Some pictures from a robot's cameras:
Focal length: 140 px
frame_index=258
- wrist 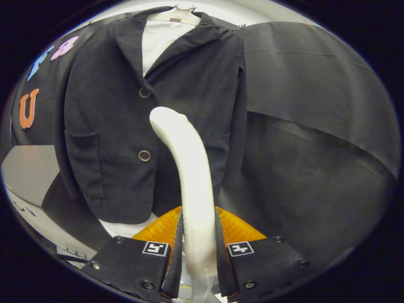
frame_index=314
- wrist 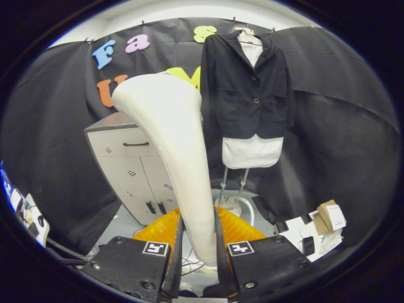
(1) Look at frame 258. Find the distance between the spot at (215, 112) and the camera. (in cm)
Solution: about 24.8 centimetres
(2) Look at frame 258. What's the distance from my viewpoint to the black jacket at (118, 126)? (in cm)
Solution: about 18.1 centimetres
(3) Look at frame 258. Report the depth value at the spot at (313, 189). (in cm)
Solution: about 30.2 centimetres
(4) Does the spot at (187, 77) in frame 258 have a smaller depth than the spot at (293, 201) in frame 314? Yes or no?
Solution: yes
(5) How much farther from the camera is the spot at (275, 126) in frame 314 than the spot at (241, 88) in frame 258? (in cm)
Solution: 6.3 centimetres
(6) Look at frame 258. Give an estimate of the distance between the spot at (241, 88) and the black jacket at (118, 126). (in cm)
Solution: about 26.5 centimetres
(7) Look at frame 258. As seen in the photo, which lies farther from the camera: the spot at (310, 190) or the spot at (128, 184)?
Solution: the spot at (310, 190)
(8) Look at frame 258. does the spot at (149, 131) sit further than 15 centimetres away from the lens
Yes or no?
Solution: yes
